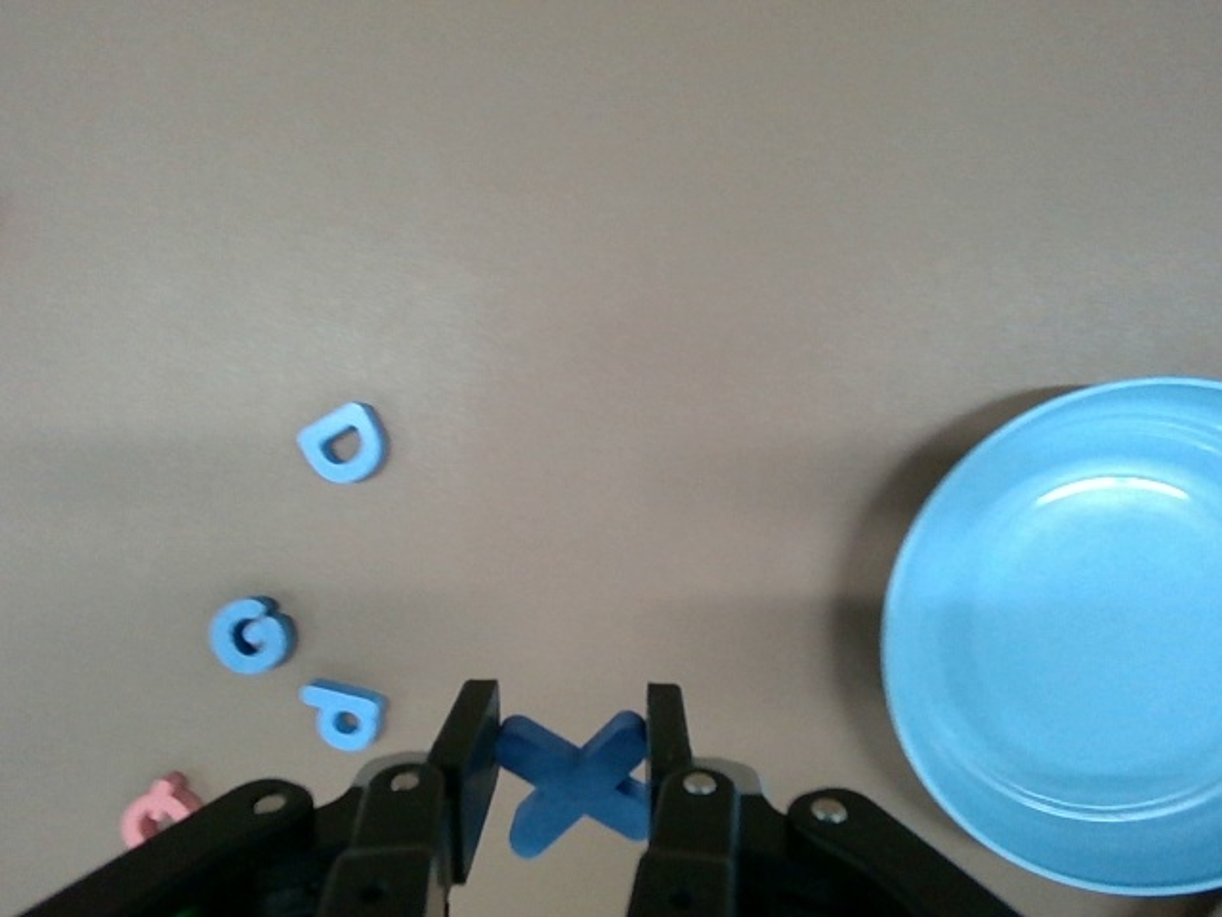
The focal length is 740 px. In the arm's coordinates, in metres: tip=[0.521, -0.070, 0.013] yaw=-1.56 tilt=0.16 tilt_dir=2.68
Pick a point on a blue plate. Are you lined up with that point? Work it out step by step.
Blue plate: pixel (1054, 619)
Spot straight below the gripper: (570, 746)
Gap right in the picture: about 0.169 m
Gap up in the picture: about -0.028 m (measured in the arm's xy plane; from this camera angle, the point appears above the landing spot)
Picture right, in the arm's axes = (cos(yaw), sin(yaw)) = (cos(-1.56), sin(-1.56)) = (0.011, -1.000)
Picture up, in the arm's axes = (-sin(yaw), cos(yaw)) = (1.000, 0.011)
Move = gap right * picture right + gap up * picture up = 0.169 * (0.011, -1.000) + (-0.028) * (1.000, 0.011) = (-0.026, -0.169) m
Target = tip + move = (0.521, -0.070) + (-0.026, -0.169) = (0.495, -0.239) m
Length of the move = sqrt((-0.026)^2 + (-0.169)^2) = 0.171 m
Lined up (within 0.02 m)? 0.171 >= 0.02, so no
